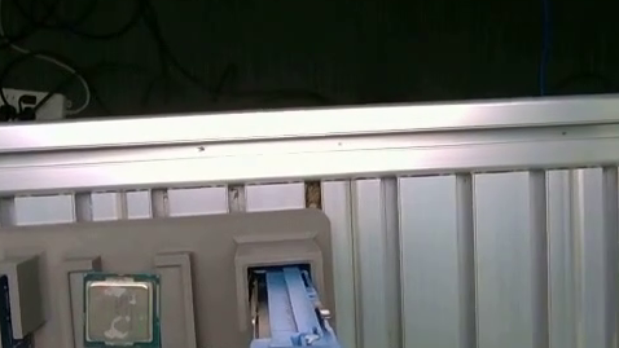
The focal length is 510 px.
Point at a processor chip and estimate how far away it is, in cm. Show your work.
Pixel: (118, 309)
Opposite edges: (83, 311), (158, 311)
Apparent size = 158 - 83 = 75 px
Real size: about 3.6 cm
Depth = focal length * real size / apparent size = 510 * 3.6 / 75 = 24.5 cm
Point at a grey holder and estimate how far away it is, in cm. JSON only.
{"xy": [26, 299], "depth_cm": 24.1}
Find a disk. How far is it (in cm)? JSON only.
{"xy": [303, 329], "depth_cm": 15.4}
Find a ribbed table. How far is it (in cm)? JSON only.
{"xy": [517, 285], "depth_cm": 27.4}
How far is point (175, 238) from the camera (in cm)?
25.9
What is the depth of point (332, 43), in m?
1.092
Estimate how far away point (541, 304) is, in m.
0.275
